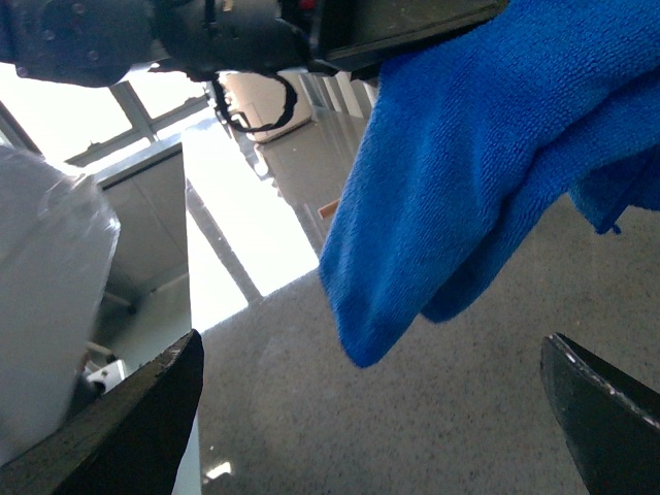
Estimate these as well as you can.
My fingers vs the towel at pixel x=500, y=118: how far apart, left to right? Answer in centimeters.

5.8 cm right, roughly.

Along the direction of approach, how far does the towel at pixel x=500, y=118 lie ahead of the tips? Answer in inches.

The towel at pixel x=500, y=118: 3.5 in.

